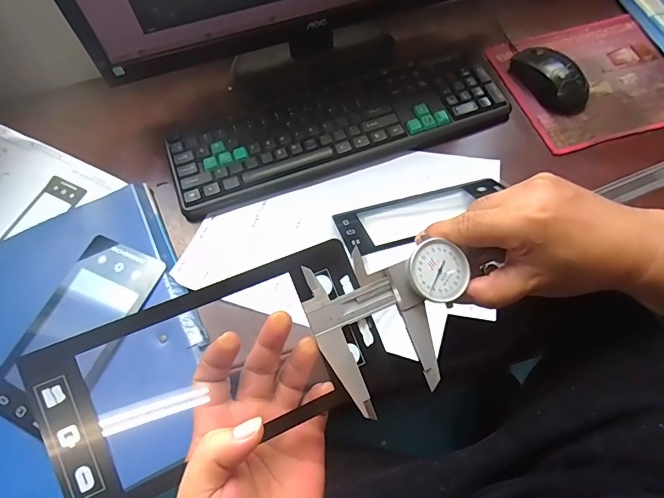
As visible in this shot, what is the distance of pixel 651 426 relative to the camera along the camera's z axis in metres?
0.47

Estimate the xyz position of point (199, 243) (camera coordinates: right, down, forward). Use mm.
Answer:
(-153, -7, 496)

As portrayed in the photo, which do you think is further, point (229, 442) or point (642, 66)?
point (642, 66)

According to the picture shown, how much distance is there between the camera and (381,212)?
1.657ft

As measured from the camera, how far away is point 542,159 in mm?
551

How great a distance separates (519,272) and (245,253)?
0.30 metres

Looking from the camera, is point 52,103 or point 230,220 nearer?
point 230,220

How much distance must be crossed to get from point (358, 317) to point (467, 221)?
9.5 centimetres

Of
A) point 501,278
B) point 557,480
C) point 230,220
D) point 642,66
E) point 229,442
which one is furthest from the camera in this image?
point 642,66

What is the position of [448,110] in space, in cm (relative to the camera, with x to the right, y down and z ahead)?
(14.9, -17.7, 54.9)

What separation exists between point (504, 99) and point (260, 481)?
1.706 ft

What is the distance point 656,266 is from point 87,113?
68.2 centimetres

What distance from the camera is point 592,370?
647 mm

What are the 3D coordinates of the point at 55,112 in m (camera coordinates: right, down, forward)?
(-0.406, -0.201, 0.629)

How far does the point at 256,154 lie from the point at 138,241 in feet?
0.56

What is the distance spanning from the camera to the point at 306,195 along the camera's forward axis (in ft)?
1.70

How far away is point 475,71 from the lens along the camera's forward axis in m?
0.57

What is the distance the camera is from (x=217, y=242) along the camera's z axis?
49.5 cm

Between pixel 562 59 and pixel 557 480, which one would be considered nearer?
pixel 557 480

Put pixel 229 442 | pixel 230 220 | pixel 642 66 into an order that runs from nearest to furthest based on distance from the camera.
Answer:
pixel 229 442 → pixel 230 220 → pixel 642 66

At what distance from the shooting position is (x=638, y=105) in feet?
1.84

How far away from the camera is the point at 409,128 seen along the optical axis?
54.1 cm

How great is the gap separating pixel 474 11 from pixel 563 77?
0.673ft
